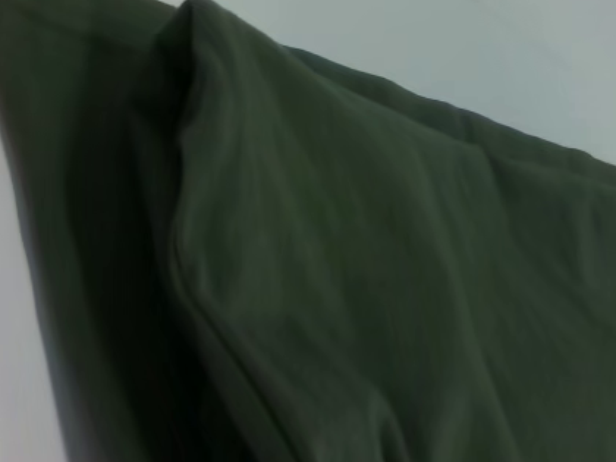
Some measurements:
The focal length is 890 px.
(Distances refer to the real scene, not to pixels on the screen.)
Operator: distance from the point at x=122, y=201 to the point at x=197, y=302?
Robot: 1.8 in.
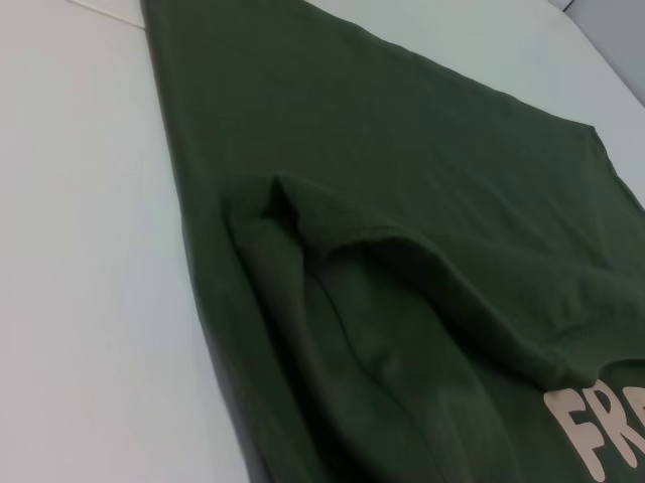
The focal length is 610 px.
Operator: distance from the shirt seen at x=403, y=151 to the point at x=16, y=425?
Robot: 11.4 in.
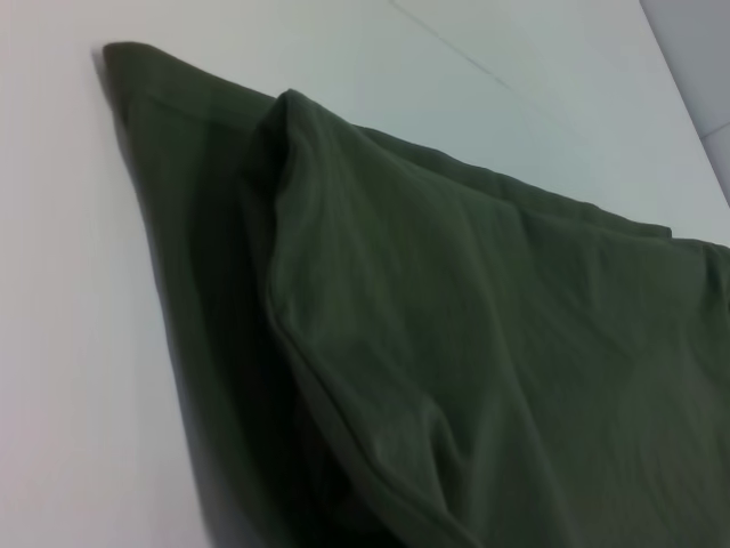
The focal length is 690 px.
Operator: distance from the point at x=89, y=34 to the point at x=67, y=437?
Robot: 5.3 in.
